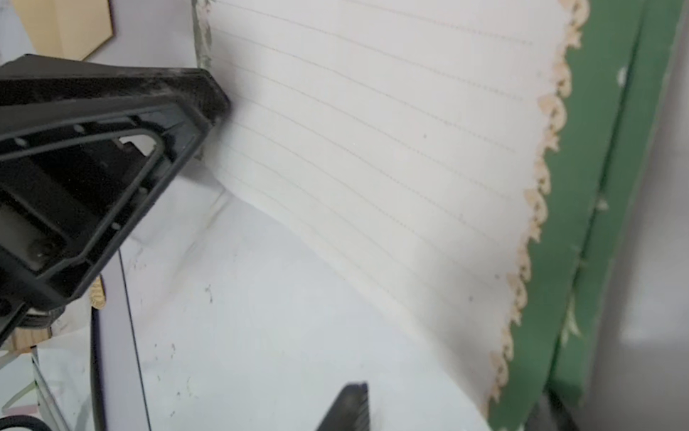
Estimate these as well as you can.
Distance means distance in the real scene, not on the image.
Between pixel (458, 94) and pixel (552, 213), the distance is 3.0 centimeters.
The camera sees pixel (319, 206) at a depth of 14.8 centimeters.
Taking depth into account, pixel (260, 68) and pixel (439, 358) are 10.1 centimeters apart.
In this image, the depth of pixel (97, 163) is roughly 18.1 centimeters.
